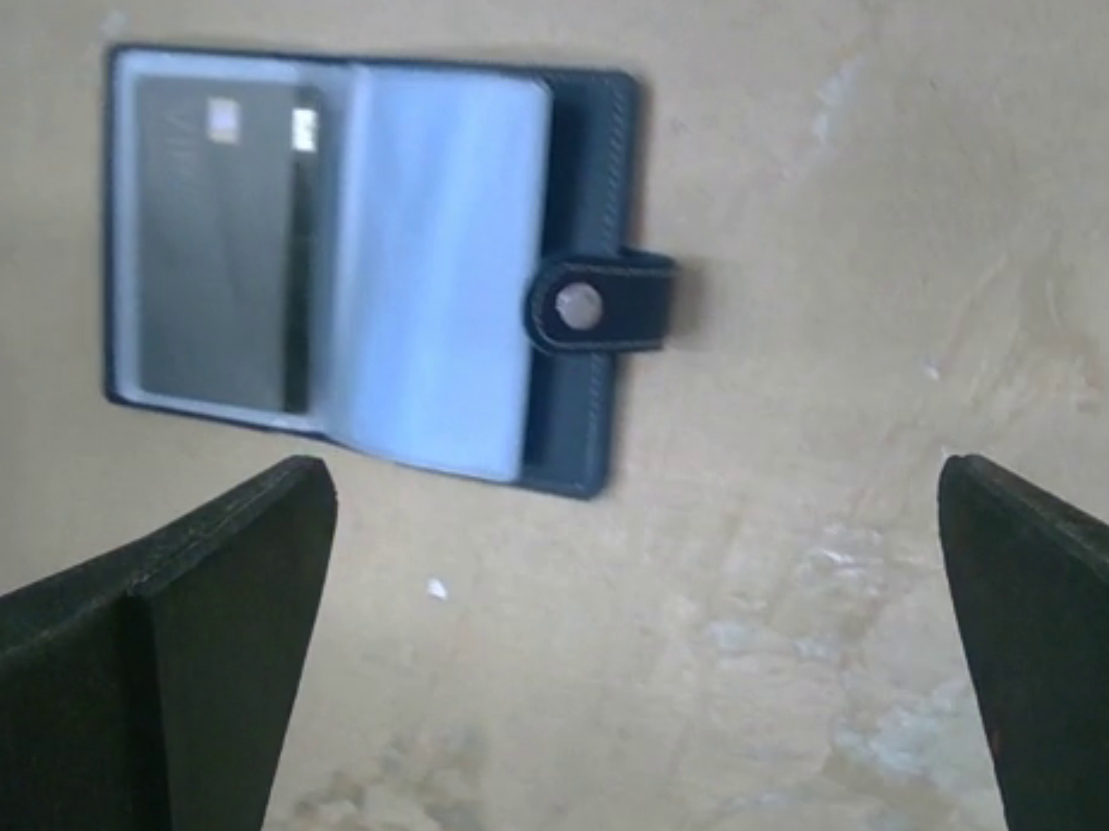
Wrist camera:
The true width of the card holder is 3.8 inches.
